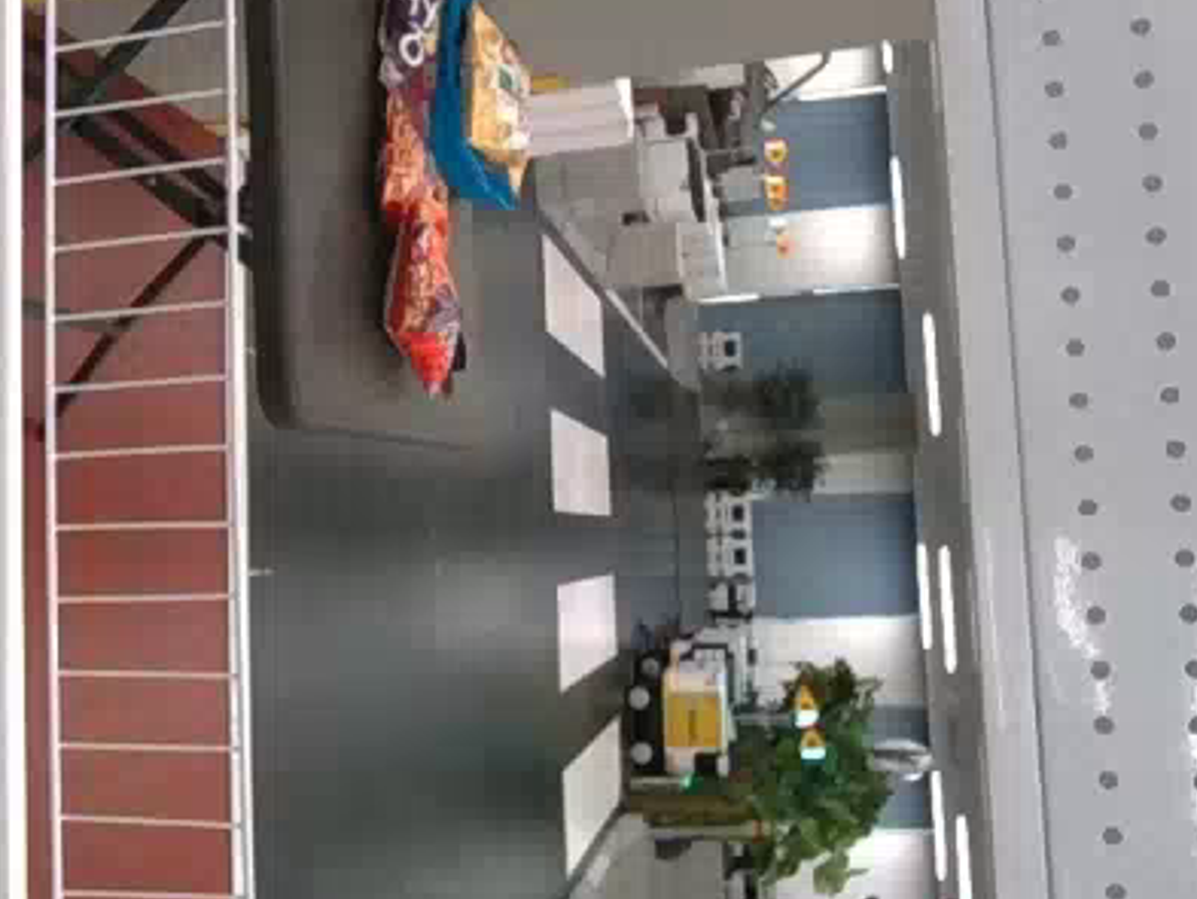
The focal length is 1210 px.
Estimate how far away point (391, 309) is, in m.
1.403
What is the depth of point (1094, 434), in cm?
35.2
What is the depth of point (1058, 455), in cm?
35.4
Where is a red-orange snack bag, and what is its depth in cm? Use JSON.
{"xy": [424, 306], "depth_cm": 141.1}
